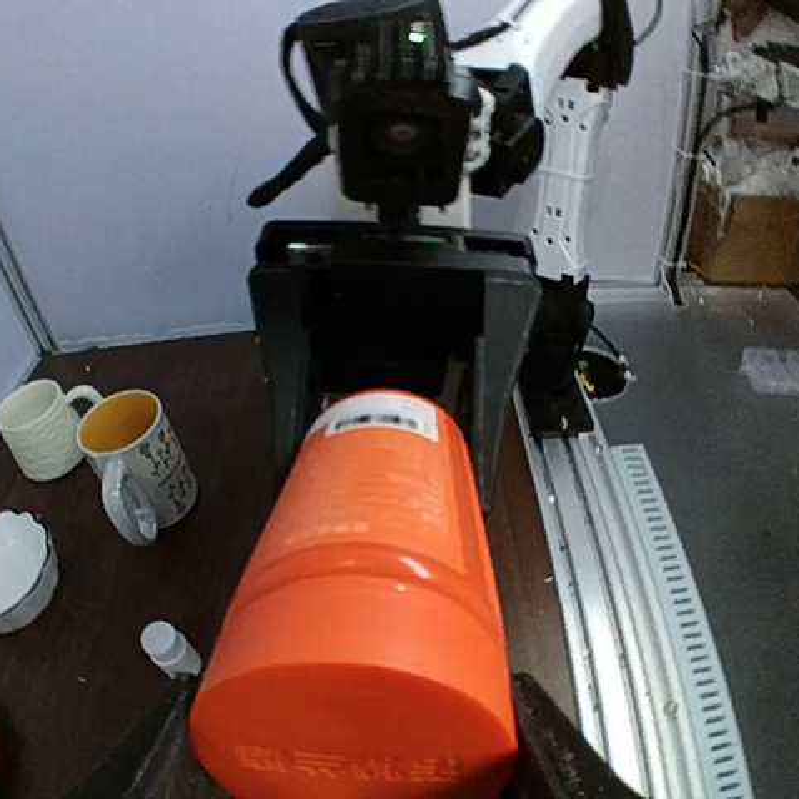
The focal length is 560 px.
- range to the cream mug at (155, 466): 19 in.
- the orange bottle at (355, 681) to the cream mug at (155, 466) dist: 18 in.
